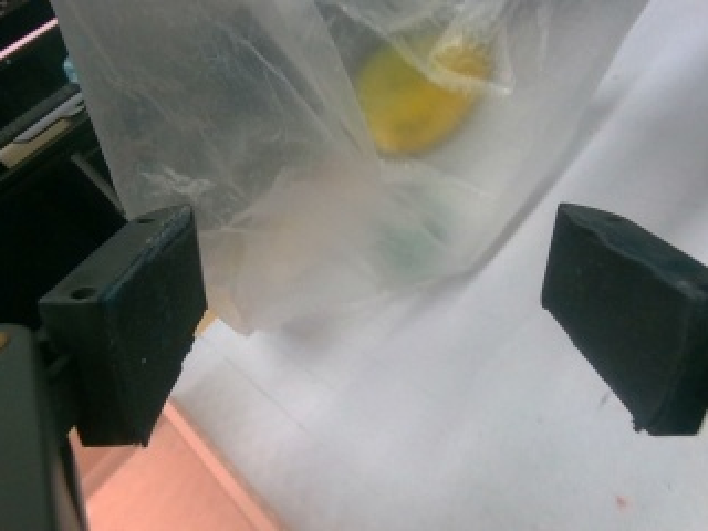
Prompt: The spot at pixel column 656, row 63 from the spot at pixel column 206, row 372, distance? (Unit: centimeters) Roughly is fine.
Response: 44 cm

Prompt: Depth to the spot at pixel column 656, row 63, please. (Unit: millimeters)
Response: 395 mm

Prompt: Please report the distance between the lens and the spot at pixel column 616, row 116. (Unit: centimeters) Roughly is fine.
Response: 37 cm

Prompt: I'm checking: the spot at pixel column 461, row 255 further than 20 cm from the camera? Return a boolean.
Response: true

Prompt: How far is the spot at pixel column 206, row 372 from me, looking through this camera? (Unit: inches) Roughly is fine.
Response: 14 in

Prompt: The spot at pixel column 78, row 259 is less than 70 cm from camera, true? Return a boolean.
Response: false

